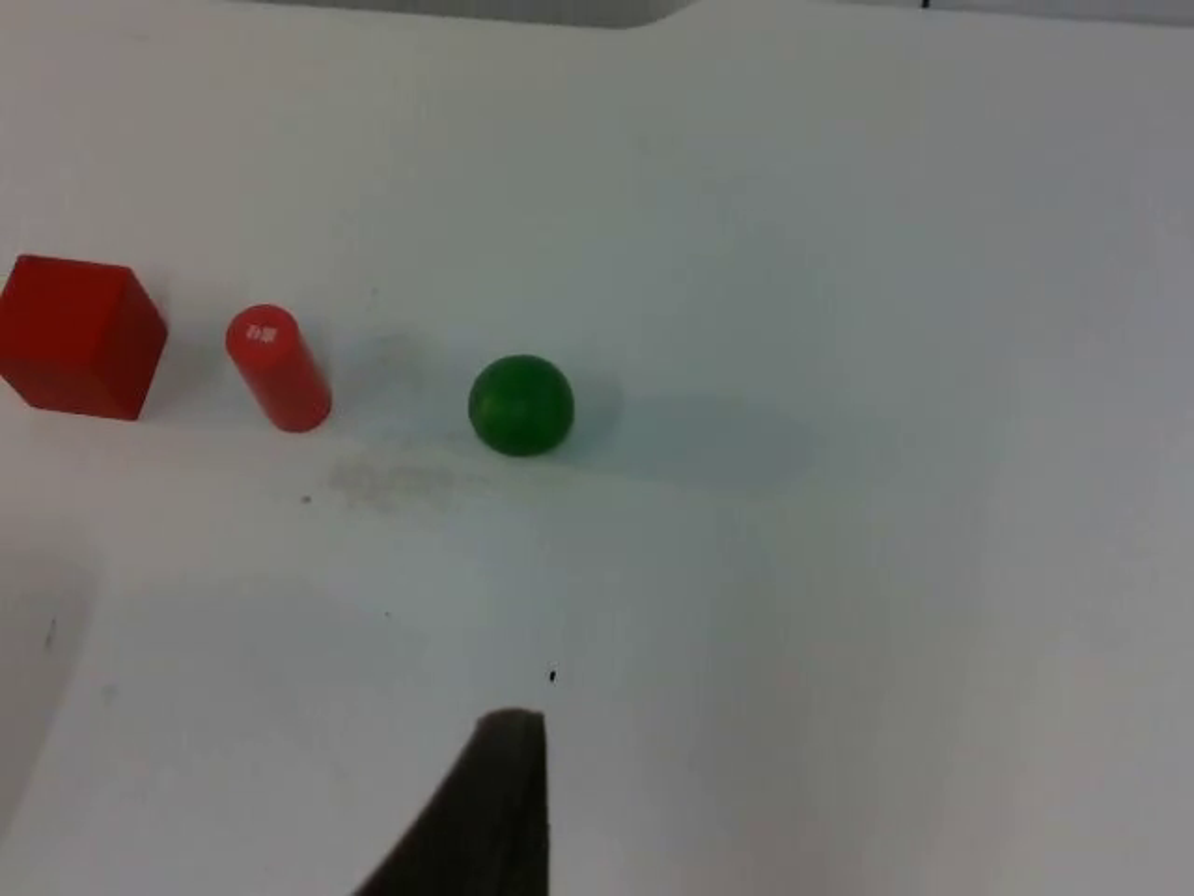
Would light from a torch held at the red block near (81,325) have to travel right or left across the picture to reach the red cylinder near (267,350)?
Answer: right
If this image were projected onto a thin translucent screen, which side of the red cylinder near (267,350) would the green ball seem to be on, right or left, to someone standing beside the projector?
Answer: right
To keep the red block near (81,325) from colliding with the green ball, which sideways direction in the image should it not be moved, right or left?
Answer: right
